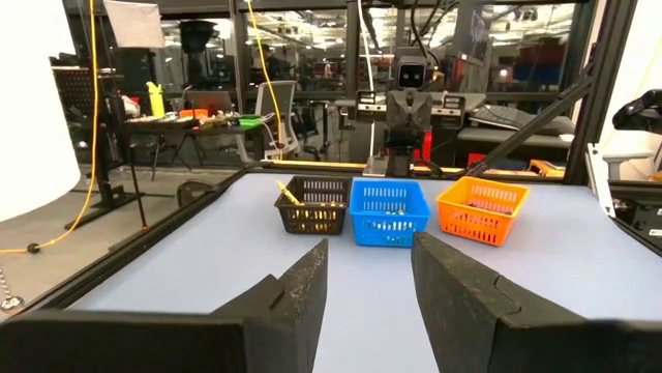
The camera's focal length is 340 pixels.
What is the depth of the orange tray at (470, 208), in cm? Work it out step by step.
True span ~ 11.5 cm
Edge pixels: (438, 196), (515, 217)
Span in pixels = sqrt((515 - 438)**2 + (217 - 196)**2) = 80 px
Depth = focal length * true span / span in pixels = 340 * 11.5 / 80 = 48.9 cm
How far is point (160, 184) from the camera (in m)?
3.308
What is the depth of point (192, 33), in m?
3.440
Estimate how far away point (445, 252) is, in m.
0.086
